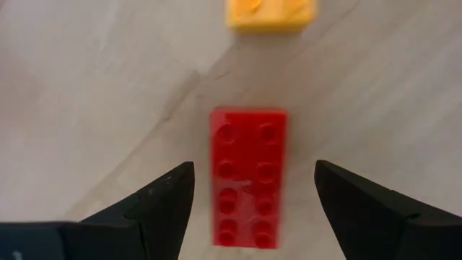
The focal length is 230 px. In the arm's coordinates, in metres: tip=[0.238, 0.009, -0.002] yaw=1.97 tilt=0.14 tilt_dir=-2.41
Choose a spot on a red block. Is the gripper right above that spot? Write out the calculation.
Red block: pixel (247, 177)
Going straight down, the gripper lands at: (254, 173)
Offset right in the image ≈ -0.003 m
Offset up in the image ≈ 0.004 m
Image right, in the arm's axes = (cos(yaw), sin(yaw)) = (cos(1.97), sin(1.97)) = (-0.389, 0.921)
Image up, in the arm's axes = (-sin(yaw), cos(yaw)) = (-0.921, -0.389)
Move = offset right × image right + offset up × image up = -0.003 × (-0.389, 0.921) + 0.004 × (-0.921, -0.389) = (-0.003, -0.004) m
Goal = tip + move = (0.238, 0.009) + (-0.003, -0.004) = (0.235, 0.005) m
Length of the move = √((-0.003)² + (-0.004)²) = 0.005 m
Lined up (within 0.02 m)? 0.005 < 0.02, so yes
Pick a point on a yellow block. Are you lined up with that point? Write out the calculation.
Yellow block: pixel (271, 14)
Going straight down, the gripper lands at: (254, 173)
Offset right in the image ≈ 0.005 m
Offset up in the image ≈ 0.066 m
Image right, in the arm's axes = (cos(yaw), sin(yaw)) = (cos(1.97), sin(1.97)) = (-0.389, 0.921)
Image up, in the arm's axes = (-sin(yaw), cos(yaw)) = (-0.921, -0.389)
Move = offset right × image right + offset up × image up = 0.005 × (-0.389, 0.921) + 0.066 × (-0.921, -0.389) = (-0.063, -0.021) m
Goal = tip + move = (0.238, 0.009) + (-0.063, -0.021) = (0.175, -0.012) m
Length of the move = √((-0.063)² + (-0.021)²) = 0.066 m
Lined up (within 0.02 m)? 0.066 ≥ 0.02, so no
